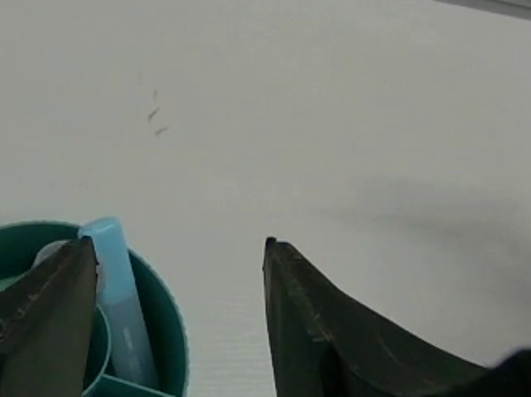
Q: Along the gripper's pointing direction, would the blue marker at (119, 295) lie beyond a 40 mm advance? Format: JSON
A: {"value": true}
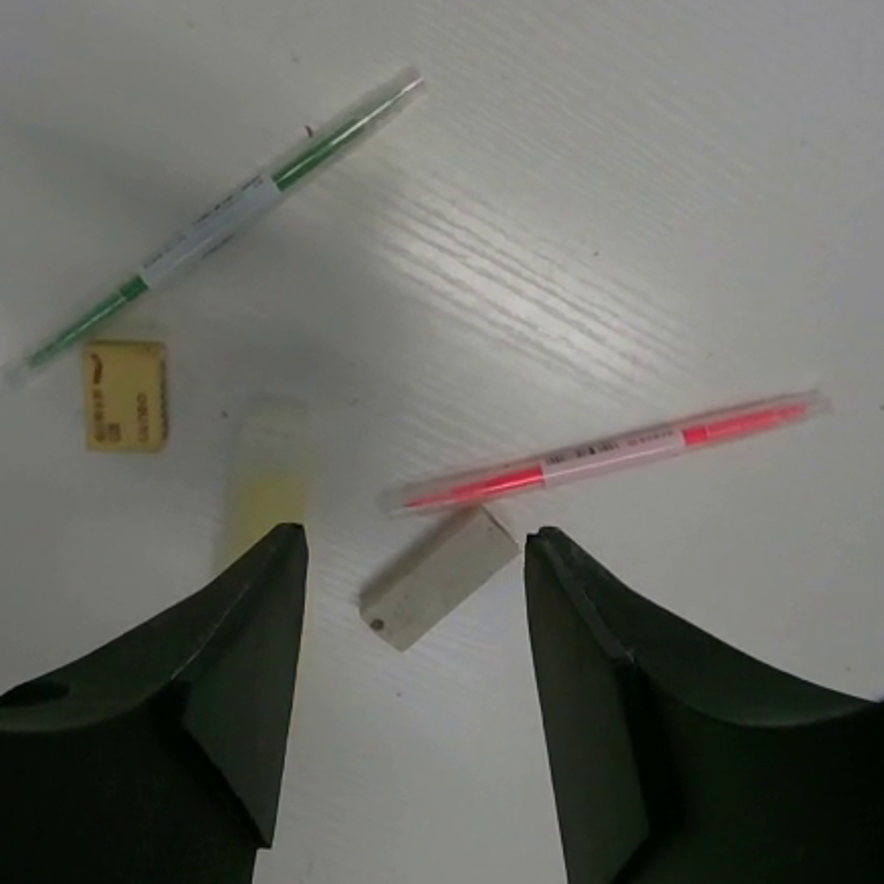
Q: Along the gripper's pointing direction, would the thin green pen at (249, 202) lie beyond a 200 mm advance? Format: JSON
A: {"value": false}
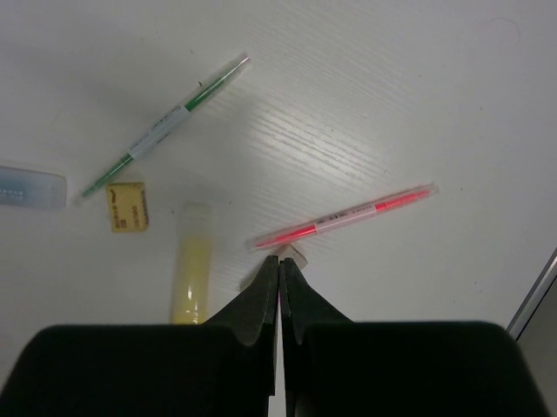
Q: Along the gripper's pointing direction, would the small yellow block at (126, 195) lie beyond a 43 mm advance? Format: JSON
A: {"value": true}
